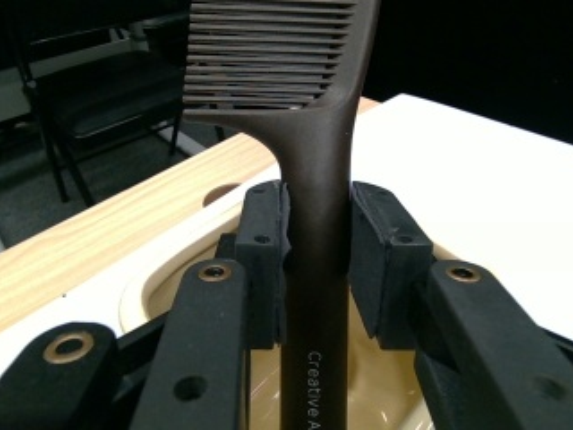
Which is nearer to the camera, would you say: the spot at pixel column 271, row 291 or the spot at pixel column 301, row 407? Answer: The spot at pixel column 271, row 291, I think.
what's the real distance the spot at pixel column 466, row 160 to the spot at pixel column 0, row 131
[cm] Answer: roughly 180.9 centimetres
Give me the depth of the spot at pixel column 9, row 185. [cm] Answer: I'd estimate 139.8 centimetres.
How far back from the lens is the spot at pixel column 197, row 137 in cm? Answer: Roughly 156.7 centimetres.
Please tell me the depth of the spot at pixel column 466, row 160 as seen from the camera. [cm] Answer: It's about 34.3 centimetres away.
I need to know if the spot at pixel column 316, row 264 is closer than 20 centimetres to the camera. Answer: Yes.
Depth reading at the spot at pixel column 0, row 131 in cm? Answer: Its depth is about 155.5 centimetres.
